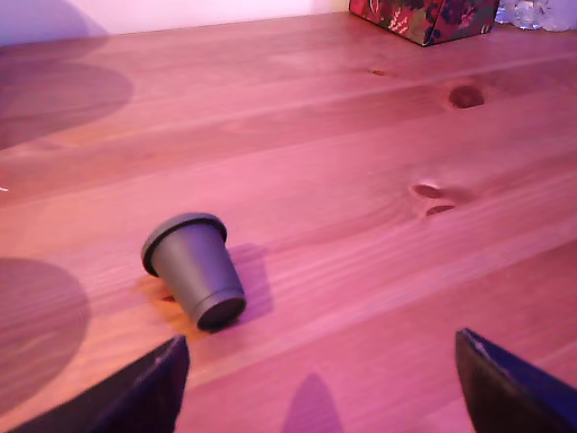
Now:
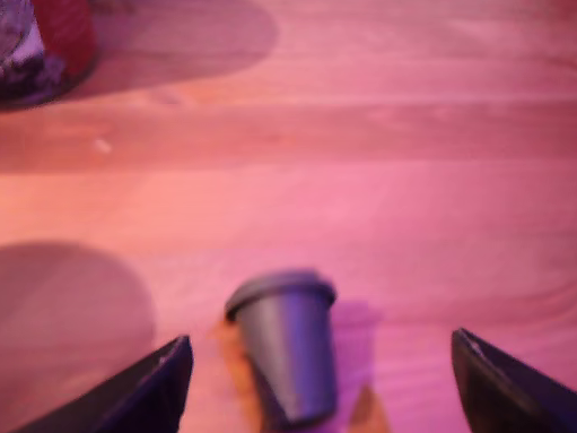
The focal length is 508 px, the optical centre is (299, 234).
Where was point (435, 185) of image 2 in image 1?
[285, 162]
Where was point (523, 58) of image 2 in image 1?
[331, 72]
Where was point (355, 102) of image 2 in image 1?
[209, 121]
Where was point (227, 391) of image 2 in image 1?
[159, 321]
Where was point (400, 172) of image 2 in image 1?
[257, 159]
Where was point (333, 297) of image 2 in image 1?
[223, 230]
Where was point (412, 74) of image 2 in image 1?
[250, 95]
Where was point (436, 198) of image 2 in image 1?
[288, 170]
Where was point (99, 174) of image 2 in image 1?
[4, 208]
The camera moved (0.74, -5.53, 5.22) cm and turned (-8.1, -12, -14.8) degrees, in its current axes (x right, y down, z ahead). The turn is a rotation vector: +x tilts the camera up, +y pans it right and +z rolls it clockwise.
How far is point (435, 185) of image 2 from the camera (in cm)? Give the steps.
Match in image 1: (285, 162)
Lens distortion: small
Corrected for the turn = (285, 162) rotated by (8.1, 12, 14.8) degrees = (422, 98)
Parallax in y = 98 − 185 = -87 px
Pixels from centre = 98 − 234 = -136 px
Depth = (focal length × move down − pixels from centre × move ahead) ÷ parallax = (508 × (-5.53) − (-136) × 5.22) ÷ (-87) = (-2809.24 − (-709.92)) ÷ (-87) = -2099.32 ÷ (-87) = 24.1 cm
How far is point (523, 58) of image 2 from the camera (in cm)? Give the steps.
Match in image 1: (331, 72)
Lens distortion: small
Corrected for the turn = (331, 72) rotated by (8.1, 12, 14.8) degrees = (500, 9)
Parallax in y = 9 − 58 = -49 px
Pixels from centre = 9 − 234 = -225 px
Depth = (focal length × move down − pixels from centre × move ahead) ÷ parallax = (508 × (-5.53) − (-225) × 5.22) ÷ (-49) = (-2809.24 − (-1174.5)) ÷ (-49) = -1634.74 ÷ (-49) = 33.4 cm
